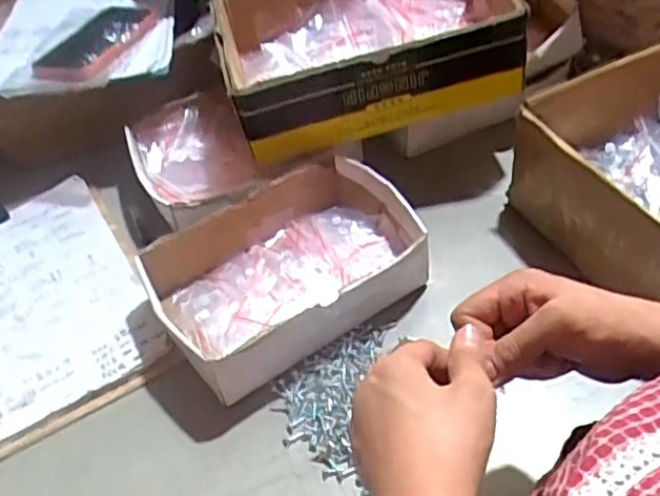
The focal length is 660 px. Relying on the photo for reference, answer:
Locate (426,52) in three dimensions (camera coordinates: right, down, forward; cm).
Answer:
(9.5, -19.5, 65.9)

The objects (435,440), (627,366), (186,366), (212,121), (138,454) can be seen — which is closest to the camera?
(435,440)

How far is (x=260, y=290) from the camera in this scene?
66.4 centimetres

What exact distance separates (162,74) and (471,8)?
1.281 feet

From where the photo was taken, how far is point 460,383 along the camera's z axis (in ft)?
1.191

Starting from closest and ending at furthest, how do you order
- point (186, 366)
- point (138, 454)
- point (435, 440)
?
1. point (435, 440)
2. point (138, 454)
3. point (186, 366)

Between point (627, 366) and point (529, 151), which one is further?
point (529, 151)

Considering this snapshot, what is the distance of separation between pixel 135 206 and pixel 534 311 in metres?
0.518

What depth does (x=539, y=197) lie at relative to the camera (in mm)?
669

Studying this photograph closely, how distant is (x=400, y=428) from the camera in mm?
348

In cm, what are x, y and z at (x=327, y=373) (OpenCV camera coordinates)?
(-0.2, 11.3, 59.6)

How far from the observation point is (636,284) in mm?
596

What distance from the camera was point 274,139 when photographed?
710 mm

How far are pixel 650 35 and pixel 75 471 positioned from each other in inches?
29.45

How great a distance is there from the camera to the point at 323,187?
0.727 metres

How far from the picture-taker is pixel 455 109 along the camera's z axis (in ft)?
2.405

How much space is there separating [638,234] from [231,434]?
0.386 m

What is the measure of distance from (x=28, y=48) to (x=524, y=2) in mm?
688

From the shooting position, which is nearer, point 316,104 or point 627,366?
point 627,366

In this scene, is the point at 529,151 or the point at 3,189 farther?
the point at 3,189

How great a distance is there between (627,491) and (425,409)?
0.102 metres

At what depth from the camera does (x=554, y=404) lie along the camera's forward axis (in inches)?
22.15

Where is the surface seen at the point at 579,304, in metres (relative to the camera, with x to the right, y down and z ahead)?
(0.150, 0.034, 0.400)
